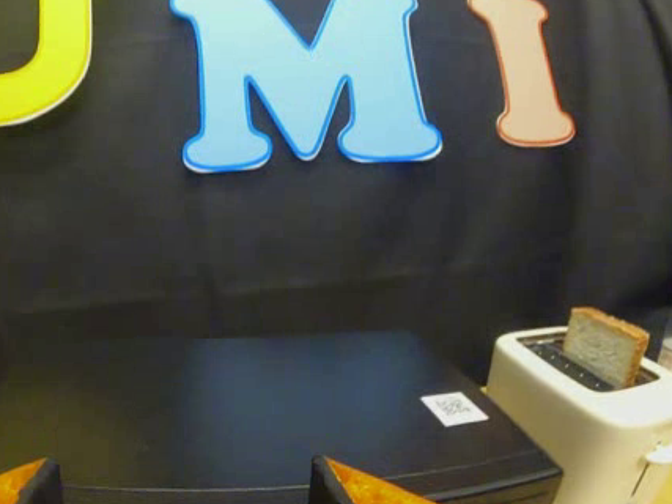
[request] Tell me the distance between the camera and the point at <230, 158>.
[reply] Somewhere near 24.1 inches.
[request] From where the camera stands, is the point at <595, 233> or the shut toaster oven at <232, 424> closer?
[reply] Looks like the shut toaster oven at <232, 424>.
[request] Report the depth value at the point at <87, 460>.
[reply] The camera is 8.1 inches from the point at <87, 460>.
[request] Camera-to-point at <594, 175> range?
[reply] I'd say 31.4 inches.
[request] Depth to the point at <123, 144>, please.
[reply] Approximately 22.4 inches.
